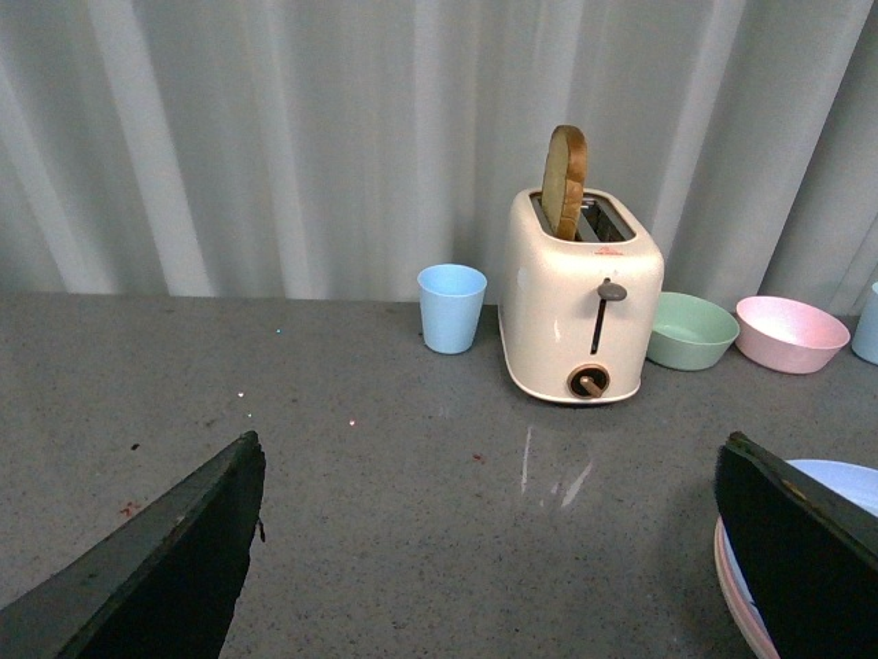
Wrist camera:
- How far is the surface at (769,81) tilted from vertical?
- about 1 degree
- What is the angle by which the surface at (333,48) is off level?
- about 83 degrees
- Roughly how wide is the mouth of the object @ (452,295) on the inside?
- about 2.7 in
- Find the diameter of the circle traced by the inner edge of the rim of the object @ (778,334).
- about 4.8 in
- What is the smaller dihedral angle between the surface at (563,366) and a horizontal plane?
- about 90 degrees
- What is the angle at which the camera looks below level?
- about 30 degrees
